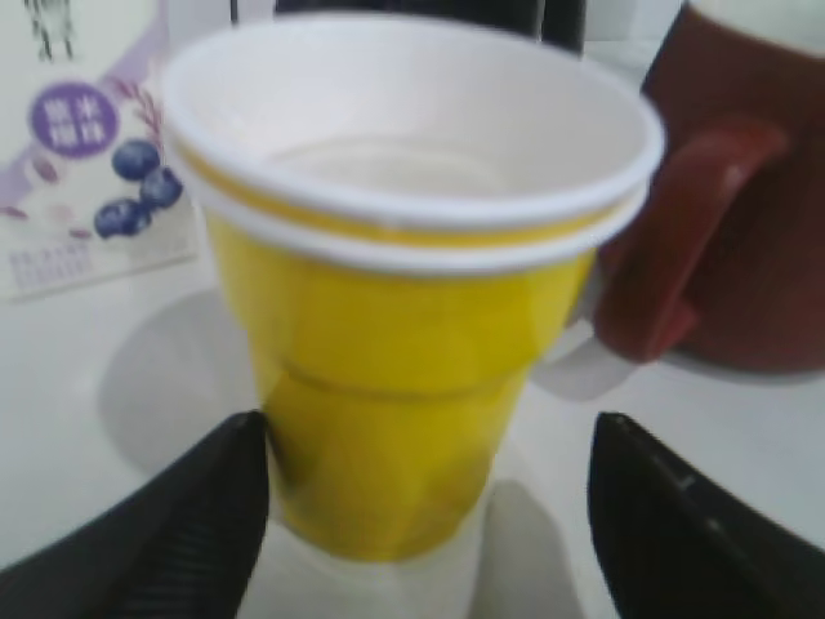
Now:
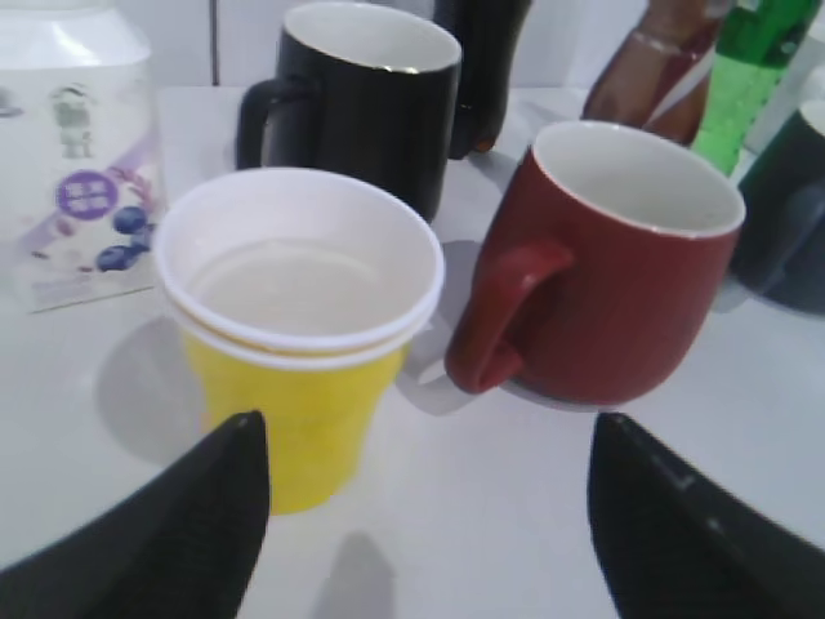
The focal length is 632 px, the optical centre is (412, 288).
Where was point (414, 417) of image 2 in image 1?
[552, 405]
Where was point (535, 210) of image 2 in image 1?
[713, 88]
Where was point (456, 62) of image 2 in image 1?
out of view
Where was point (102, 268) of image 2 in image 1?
[103, 233]
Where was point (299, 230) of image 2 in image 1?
[386, 115]
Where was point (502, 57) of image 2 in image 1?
out of view
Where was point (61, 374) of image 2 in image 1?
[51, 375]
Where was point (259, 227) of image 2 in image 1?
[328, 106]
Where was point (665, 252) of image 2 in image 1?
out of view
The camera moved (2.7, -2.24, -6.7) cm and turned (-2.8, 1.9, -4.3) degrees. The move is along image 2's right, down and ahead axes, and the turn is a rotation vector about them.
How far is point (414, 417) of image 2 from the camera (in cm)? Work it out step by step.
Match in image 1: (552, 405)
Lens distortion: small
Corrected for the turn = (552, 405) rotated by (2.8, -1.9, 4.3) degrees = (521, 382)
Shift in x = 521 - 414 = 107 px
Pixels from centre = 521 - 412 = 109 px
Depth = (focal length · move right - pixels from centre · move ahead) / shift = (632 · 2.7 - 109 · (-6.7)) / 107 = (1706.4 - (-730.3)) / 107 = 2436.7 / 107 = 22.8 cm
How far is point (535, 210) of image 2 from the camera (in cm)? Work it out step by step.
Match in image 1: (713, 88)
Lens distortion: small
Corrected for the turn = (713, 88) rotated by (2.8, -1.9, 4.3) degrees = (707, 79)
Shift in x = 707 - 535 = 172 px
Pixels from centre = 707 - 412 = 295 px
Depth = (focal length · move right - pixels from centre · move ahead) / shift = (632 · 2.7 - 295 · (-6.7)) / 172 = (1706.4 - (-1976.5)) / 172 = 3682.9 / 172 = 21.4 cm
